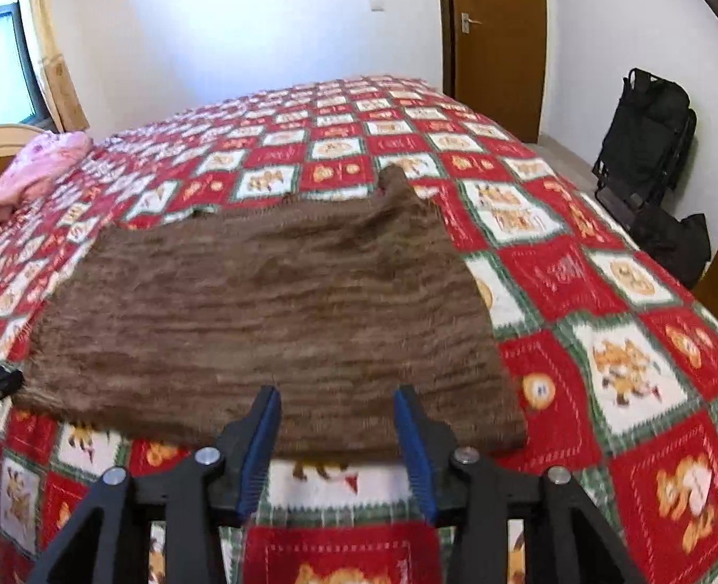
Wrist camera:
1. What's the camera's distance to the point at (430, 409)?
The depth is 15.0 centimetres.
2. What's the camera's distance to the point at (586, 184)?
The depth is 165.0 centimetres.
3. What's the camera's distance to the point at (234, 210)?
The depth is 33.0 centimetres.
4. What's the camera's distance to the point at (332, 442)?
The depth is 14.4 centimetres.
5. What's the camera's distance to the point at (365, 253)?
The depth is 24.2 centimetres.
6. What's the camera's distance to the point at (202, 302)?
The depth is 21.5 centimetres.
